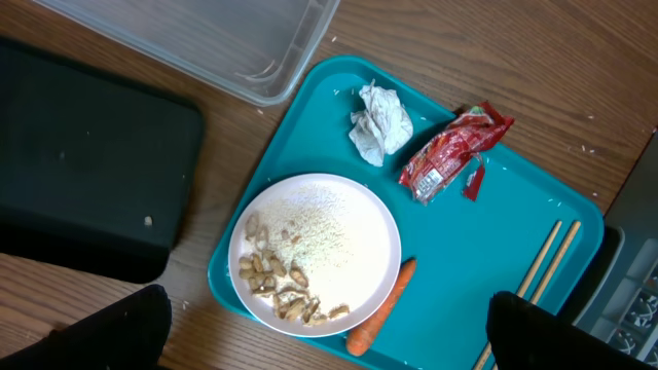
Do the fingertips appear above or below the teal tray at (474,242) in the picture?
below

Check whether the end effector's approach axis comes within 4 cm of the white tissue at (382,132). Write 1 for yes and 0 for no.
0

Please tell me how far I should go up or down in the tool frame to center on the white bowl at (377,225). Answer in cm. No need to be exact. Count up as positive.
-13

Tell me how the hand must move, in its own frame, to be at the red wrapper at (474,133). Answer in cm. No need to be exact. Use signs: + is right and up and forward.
[+15, -3, +27]

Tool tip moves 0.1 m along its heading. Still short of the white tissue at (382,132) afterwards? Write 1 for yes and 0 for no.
1

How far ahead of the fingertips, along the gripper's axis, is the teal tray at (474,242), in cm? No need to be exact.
26

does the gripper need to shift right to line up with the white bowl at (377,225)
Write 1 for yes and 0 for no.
1

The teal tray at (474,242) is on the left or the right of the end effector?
right

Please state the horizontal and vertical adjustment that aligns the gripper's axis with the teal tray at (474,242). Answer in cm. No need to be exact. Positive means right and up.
[+17, -17]

